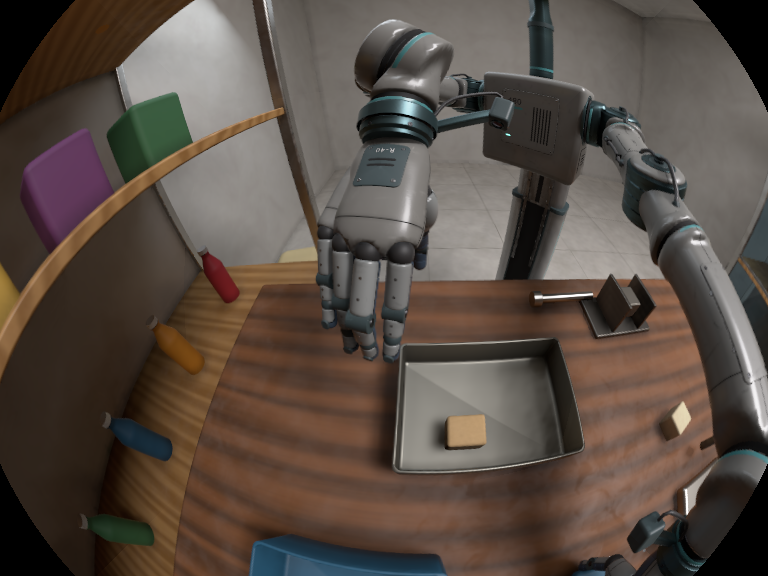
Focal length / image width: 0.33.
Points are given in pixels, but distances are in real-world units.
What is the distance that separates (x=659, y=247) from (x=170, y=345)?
0.955 meters

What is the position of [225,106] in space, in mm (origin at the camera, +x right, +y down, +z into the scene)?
(-1011, -1157, 1107)

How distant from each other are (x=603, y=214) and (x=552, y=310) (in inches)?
112.26

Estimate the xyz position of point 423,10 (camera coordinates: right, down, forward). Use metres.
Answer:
(0.459, -3.222, 1.652)

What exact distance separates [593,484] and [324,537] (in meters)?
0.337

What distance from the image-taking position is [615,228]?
182.6 centimetres

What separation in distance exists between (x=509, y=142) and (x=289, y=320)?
2.085 ft

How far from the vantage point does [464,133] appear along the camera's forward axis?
2.810 meters

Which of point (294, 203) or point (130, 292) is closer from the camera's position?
point (130, 292)

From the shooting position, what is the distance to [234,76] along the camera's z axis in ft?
3.574

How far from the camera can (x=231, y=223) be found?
1372 millimetres

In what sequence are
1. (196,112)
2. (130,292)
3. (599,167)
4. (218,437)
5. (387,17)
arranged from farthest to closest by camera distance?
(599,167) → (387,17) → (196,112) → (130,292) → (218,437)

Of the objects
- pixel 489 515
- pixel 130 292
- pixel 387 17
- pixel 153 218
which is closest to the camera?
pixel 489 515

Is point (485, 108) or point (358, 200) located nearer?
point (358, 200)

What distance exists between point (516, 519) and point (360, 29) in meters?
3.780

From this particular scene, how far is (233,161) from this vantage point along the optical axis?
51.59 inches

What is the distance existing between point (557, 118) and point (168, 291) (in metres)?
1.398

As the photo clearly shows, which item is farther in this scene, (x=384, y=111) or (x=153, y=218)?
(x=153, y=218)

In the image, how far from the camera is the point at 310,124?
7.920 feet

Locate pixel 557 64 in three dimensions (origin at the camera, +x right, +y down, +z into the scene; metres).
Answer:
(2.230, -2.872, 1.799)

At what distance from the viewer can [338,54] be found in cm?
215.2

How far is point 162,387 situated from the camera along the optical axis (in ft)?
1.872

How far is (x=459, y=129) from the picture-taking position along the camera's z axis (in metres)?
2.781
